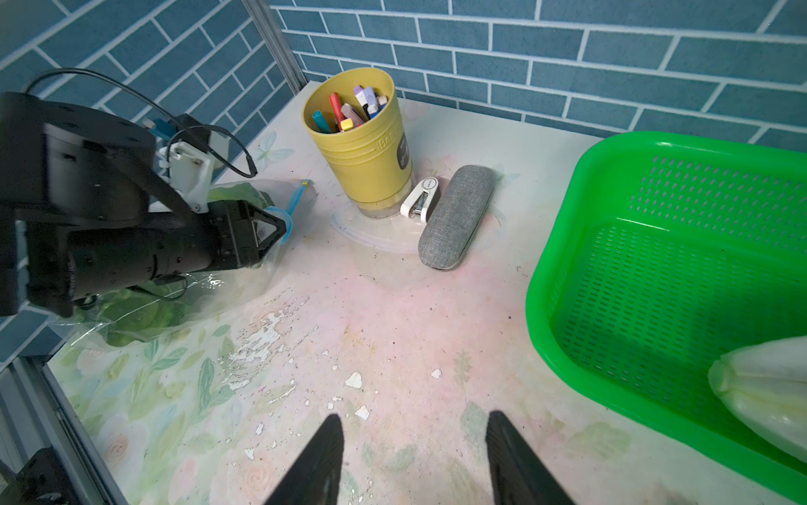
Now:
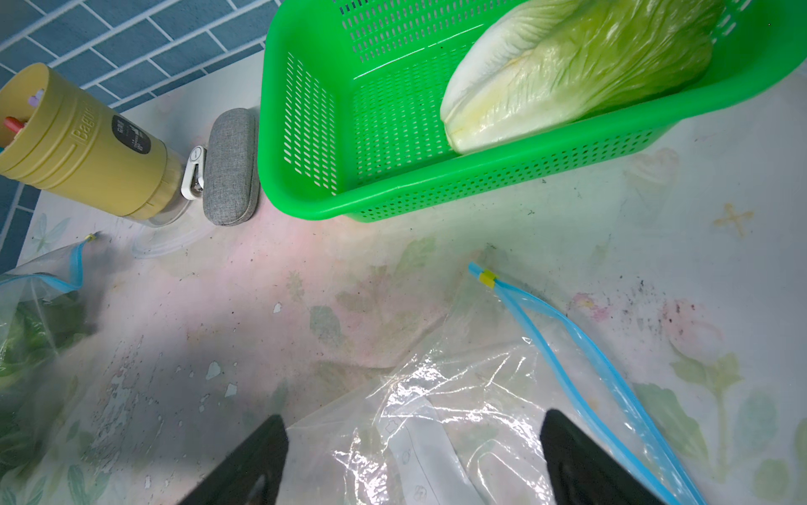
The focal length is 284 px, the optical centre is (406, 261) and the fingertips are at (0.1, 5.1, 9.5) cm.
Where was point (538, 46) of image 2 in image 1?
out of view
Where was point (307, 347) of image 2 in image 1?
[449, 435]
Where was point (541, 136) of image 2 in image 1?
out of view
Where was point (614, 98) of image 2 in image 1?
out of view
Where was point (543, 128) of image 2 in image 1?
out of view
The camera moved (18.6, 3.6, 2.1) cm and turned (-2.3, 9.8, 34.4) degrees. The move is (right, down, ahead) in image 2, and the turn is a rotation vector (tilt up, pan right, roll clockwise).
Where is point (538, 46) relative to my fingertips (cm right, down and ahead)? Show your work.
Match in image 1: out of view, so can't triangulate
Estimated depth ~ 19.6 cm
Right of the camera ~ 9.1 cm
Down from the camera ~ -13.9 cm
Offset = (right, down, depth) - fingertips = (9.1, -13.9, 19.6) - (0.1, 5.1, 9.5) = (9.0, -19.0, 10.1) cm
Between the fingers? no
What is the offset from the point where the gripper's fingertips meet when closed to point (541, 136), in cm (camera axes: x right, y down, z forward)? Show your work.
Match in image 1: out of view, so can't triangulate
Estimated depth ~ 18.3 cm
Right of the camera ~ 8.7 cm
Down from the camera ~ -7.6 cm
Offset = (right, down, depth) - fingertips = (8.7, -7.6, 18.3) - (0.1, 5.1, 9.5) = (8.6, -12.7, 8.8) cm
Between the fingers? no
